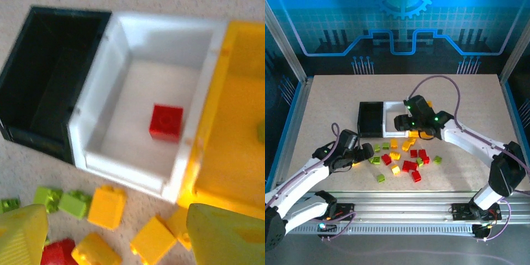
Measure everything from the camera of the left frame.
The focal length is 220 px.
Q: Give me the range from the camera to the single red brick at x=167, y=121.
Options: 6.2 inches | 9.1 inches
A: 9.1 inches
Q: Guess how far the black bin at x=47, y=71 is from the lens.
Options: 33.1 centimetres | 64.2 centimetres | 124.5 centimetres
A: 33.1 centimetres
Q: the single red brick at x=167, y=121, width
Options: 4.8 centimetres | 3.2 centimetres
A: 3.2 centimetres
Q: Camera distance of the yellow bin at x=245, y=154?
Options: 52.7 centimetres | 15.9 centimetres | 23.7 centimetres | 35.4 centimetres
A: 23.7 centimetres
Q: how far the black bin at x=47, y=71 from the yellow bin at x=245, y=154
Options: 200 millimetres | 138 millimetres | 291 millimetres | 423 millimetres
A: 291 millimetres
